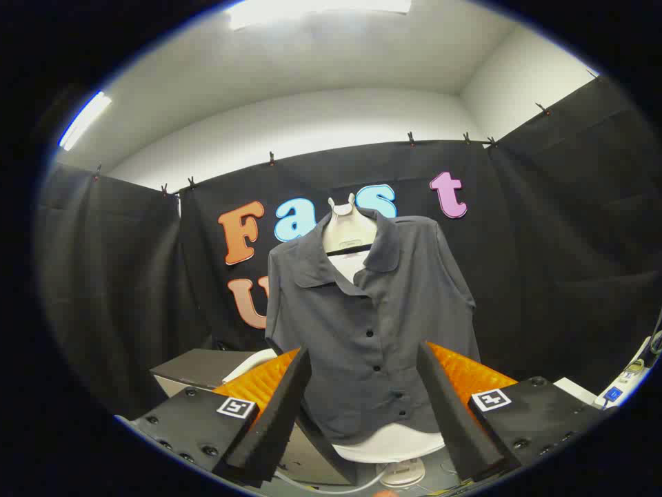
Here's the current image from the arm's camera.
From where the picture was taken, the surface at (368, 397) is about 15 inches away.
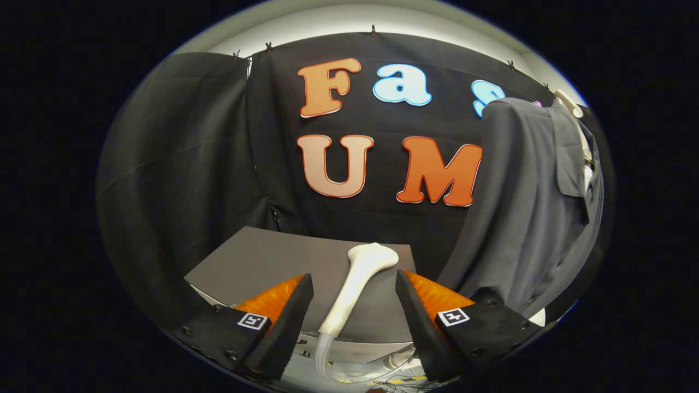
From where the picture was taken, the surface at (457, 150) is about 25 inches away.
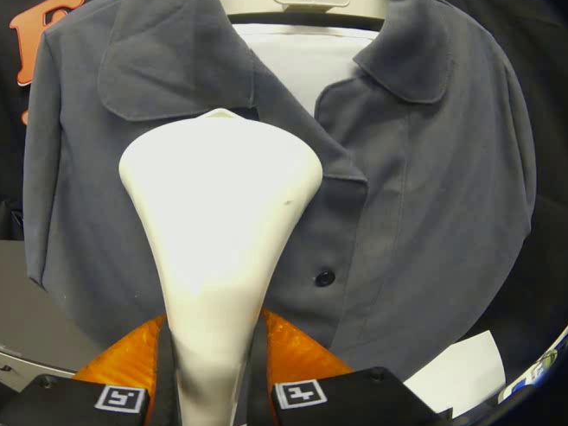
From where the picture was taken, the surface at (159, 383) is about 3 inches away.
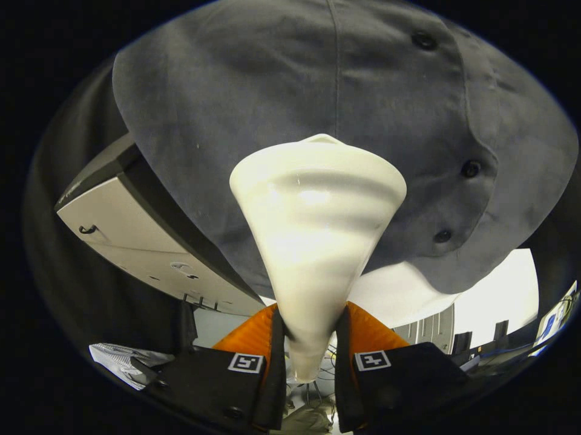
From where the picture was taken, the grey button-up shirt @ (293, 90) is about 4 inches away.
